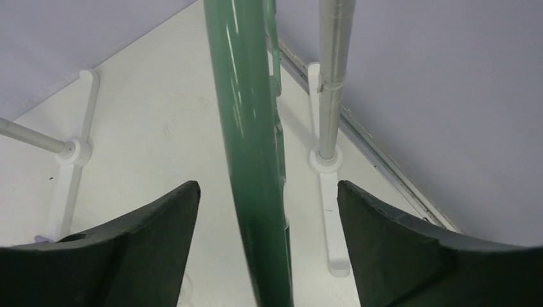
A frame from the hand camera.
Relative to the camera, the spot at pixel (378, 18) sits at a depth of 12.9 inches.
The camera sees the spot at pixel (403, 178) at a depth of 18.5 inches.
Comparing the spot at pixel (209, 146) and the spot at pixel (118, 70), the more distant object is the spot at pixel (118, 70).
In this photo, of the spot at pixel (136, 273) and the spot at pixel (524, 18), the more distant one is the spot at pixel (524, 18).
The distance from the camera to the spot at pixel (177, 236) is 4.4 inches.
